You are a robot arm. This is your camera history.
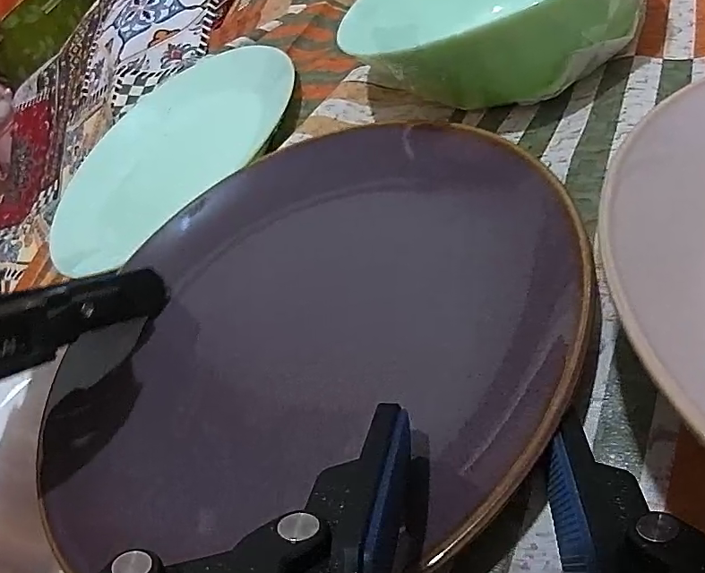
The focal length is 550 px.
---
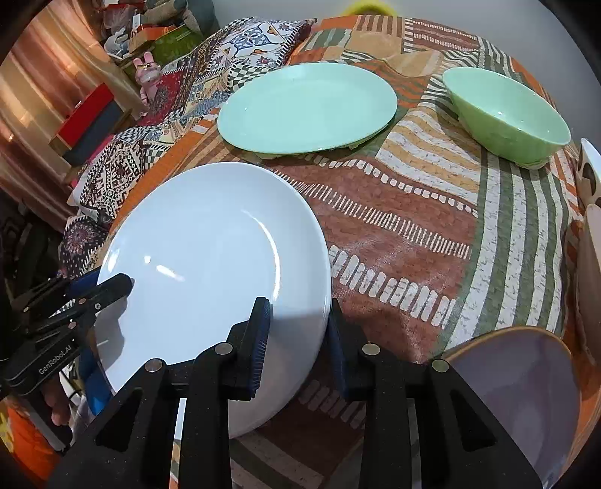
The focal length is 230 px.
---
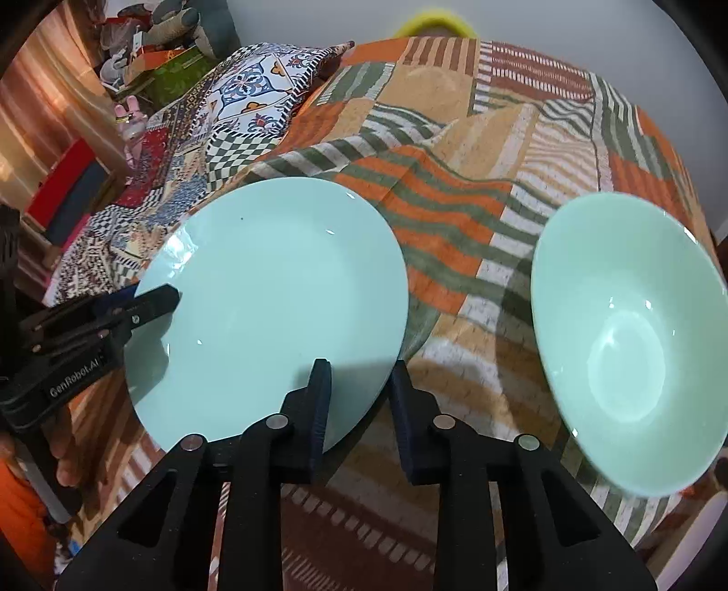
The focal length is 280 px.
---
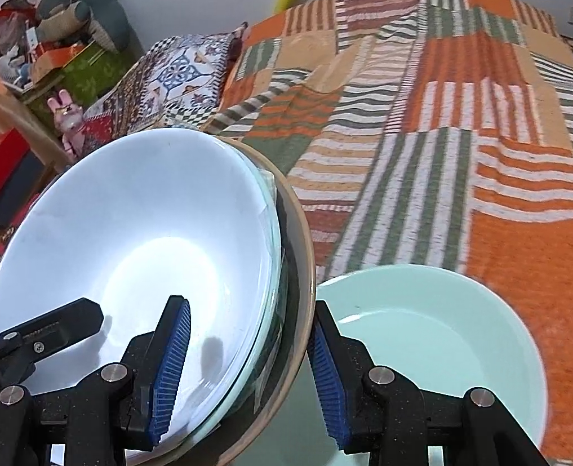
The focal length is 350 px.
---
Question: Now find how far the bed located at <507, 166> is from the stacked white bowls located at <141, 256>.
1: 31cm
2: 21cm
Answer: 1

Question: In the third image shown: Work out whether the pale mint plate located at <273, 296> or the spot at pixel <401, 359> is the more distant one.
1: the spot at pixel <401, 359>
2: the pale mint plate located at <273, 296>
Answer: 2

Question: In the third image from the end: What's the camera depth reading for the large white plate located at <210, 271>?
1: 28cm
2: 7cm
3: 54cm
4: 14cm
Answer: 4

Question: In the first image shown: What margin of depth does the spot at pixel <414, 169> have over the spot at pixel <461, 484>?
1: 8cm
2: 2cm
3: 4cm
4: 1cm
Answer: 1

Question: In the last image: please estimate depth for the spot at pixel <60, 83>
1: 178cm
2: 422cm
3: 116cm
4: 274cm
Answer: 3

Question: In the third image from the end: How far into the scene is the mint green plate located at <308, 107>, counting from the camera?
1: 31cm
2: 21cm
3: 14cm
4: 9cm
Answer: 2

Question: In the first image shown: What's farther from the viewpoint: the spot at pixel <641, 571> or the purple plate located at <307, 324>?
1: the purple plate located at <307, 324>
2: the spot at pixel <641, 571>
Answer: 1

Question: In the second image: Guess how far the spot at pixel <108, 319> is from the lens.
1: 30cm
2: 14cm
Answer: 2

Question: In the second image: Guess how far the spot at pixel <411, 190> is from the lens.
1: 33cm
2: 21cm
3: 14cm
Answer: 3

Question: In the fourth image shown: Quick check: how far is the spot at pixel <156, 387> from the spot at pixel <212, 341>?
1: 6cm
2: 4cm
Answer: 1

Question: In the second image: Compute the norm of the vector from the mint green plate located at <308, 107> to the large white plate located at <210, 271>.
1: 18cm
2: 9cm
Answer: 1

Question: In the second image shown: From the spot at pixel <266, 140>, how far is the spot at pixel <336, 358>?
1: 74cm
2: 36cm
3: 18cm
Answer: 3

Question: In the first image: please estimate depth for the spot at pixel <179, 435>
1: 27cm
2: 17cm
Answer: 2

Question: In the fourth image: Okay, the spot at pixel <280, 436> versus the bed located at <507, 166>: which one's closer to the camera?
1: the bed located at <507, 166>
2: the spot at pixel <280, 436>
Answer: 2

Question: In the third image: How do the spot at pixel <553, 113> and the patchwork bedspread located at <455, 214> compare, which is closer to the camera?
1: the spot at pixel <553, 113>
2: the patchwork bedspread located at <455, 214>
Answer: 2

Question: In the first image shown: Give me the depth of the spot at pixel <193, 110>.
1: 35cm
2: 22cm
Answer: 1

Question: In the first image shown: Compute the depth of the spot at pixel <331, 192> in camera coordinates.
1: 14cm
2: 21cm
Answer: 2

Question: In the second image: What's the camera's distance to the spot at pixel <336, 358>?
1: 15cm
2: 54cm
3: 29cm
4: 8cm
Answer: 4

